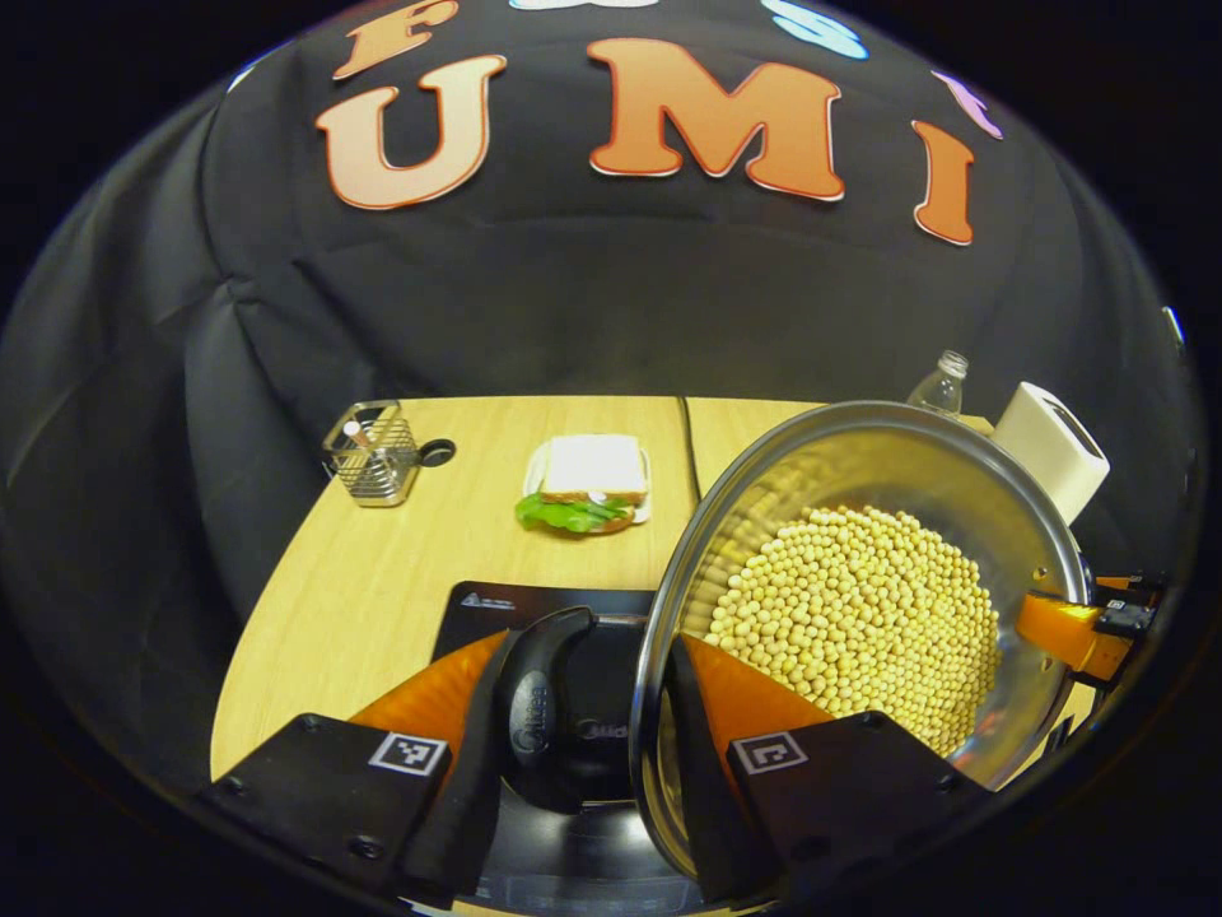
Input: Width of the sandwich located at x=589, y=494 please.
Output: 10.9 cm.
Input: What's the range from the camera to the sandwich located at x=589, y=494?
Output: 37.9 cm.
